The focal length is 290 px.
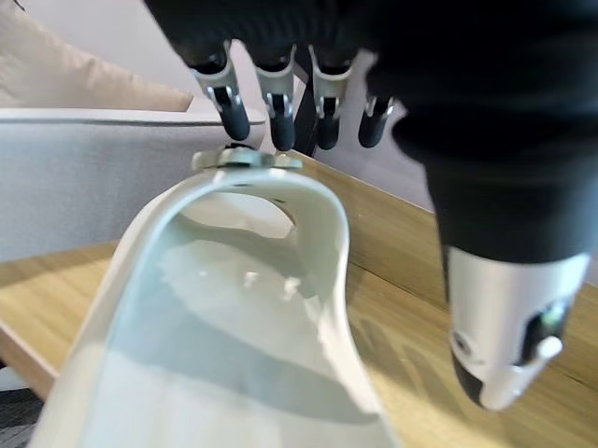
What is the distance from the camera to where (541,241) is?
60 millimetres

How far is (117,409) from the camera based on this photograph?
0.378 ft

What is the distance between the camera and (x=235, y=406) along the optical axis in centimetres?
13.4

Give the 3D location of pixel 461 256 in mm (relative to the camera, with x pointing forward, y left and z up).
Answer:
(73, -39, -4)

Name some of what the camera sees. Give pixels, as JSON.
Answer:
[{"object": "slipper", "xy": [234, 309]}]

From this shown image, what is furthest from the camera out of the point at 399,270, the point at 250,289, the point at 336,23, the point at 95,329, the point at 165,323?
the point at 399,270

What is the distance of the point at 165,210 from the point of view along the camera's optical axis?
0.331 feet

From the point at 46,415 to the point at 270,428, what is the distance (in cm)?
8.5

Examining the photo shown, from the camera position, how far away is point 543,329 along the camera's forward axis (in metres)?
0.073

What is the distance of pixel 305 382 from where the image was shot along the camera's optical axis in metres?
0.138

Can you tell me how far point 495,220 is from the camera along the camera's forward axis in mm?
62

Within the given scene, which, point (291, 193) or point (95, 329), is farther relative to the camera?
point (291, 193)

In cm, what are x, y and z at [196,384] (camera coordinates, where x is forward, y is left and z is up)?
(13.6, 5.0, -6.6)

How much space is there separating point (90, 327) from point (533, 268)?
0.115 metres

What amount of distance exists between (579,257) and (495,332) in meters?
0.027

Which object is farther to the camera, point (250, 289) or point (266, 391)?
point (250, 289)

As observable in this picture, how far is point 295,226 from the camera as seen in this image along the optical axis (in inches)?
8.28

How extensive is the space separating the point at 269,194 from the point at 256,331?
0.078 metres
